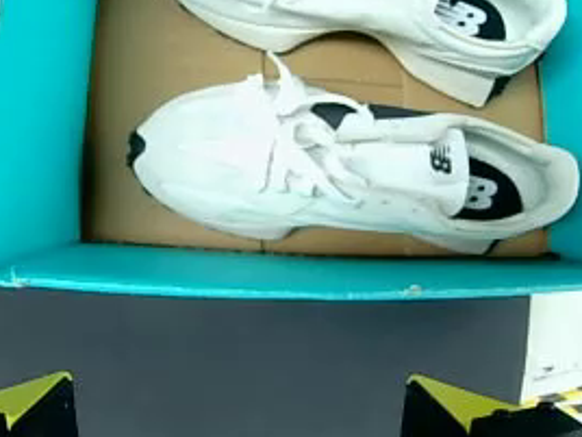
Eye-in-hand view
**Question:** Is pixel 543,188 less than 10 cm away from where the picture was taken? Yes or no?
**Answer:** no

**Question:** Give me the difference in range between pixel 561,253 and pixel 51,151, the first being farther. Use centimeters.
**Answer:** 8.4

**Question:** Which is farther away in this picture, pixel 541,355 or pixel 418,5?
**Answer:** pixel 541,355

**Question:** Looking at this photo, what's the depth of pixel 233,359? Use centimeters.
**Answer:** 34.6

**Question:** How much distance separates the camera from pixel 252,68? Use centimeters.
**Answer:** 34.1

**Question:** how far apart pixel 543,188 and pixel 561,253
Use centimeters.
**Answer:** 10.4

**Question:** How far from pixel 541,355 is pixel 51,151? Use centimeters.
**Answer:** 45.2

